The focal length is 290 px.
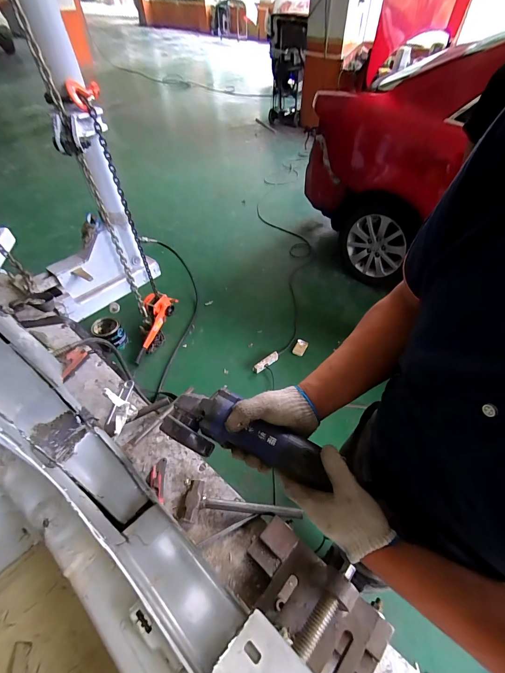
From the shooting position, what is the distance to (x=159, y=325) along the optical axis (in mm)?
1855

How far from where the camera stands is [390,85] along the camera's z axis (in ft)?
5.783

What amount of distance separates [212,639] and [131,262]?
1.697m

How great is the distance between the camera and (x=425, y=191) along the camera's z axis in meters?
1.812

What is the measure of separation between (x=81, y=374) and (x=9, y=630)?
845mm

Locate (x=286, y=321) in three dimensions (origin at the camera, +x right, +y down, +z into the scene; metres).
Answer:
(0.249, -0.085, 2.061)

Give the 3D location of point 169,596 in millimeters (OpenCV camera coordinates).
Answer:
(-96, 309, 323)

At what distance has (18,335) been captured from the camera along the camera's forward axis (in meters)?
0.341

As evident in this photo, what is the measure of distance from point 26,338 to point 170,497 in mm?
642

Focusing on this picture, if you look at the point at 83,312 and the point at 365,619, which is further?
the point at 83,312

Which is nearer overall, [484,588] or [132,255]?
[484,588]

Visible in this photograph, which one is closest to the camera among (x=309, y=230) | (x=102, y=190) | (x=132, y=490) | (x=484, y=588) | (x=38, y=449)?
(x=484, y=588)

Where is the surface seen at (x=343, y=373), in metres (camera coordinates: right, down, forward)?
(0.135, 0.058, 0.418)

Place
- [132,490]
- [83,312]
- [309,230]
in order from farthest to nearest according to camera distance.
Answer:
1. [309,230]
2. [83,312]
3. [132,490]

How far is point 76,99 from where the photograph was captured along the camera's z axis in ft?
4.004

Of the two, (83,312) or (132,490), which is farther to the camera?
(83,312)

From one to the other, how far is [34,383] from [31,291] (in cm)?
127.5

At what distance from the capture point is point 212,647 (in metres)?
0.290

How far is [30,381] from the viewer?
1.193 ft

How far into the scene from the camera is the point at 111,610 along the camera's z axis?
1.028 feet

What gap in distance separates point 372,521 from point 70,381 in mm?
1104

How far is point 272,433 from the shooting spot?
40.5 cm

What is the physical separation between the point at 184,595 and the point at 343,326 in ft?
6.022
